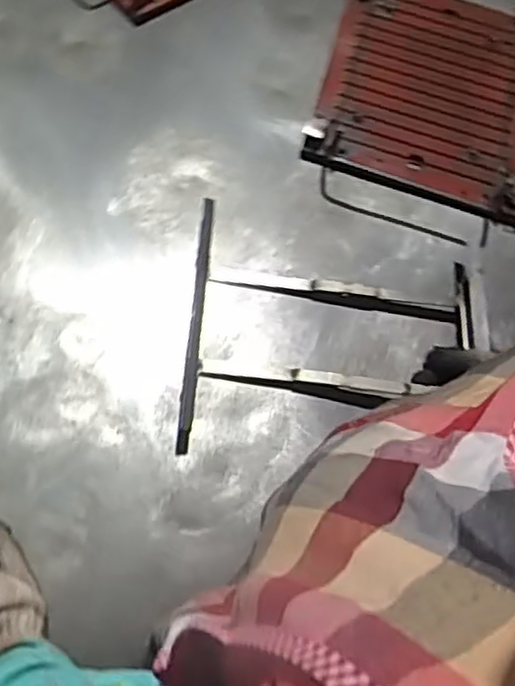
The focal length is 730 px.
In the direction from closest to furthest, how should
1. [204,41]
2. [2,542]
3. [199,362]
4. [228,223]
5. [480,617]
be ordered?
[480,617] → [2,542] → [199,362] → [228,223] → [204,41]

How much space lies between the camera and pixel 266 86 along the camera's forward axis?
827 millimetres

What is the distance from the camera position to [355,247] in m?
0.766

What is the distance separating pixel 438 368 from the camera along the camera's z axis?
2.299 feet

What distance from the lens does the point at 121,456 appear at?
63.3 cm

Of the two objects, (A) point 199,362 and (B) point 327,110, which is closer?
(A) point 199,362

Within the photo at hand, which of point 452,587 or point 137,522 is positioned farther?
point 137,522

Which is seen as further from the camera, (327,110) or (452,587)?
(327,110)

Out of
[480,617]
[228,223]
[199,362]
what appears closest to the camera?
[480,617]

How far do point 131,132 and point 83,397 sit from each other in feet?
1.013

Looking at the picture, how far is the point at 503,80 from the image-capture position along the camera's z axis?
88.3 centimetres

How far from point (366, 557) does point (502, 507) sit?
44mm

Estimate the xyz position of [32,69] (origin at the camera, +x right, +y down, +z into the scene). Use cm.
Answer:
(-25.4, -30.9, 78.2)

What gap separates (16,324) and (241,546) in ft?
0.933

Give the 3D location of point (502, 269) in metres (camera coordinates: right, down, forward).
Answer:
(0.256, -0.079, 0.799)

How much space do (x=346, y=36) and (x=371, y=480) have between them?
72.3 cm

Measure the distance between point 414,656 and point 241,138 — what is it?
0.680 m

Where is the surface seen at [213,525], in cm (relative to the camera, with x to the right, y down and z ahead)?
(-3.9, 15.5, 63.0)

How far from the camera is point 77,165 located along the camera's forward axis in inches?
29.35

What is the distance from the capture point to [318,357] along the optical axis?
0.702 m

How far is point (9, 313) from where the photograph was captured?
66.5cm

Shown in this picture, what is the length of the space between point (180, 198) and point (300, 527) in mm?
525

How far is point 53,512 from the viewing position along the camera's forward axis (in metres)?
0.600
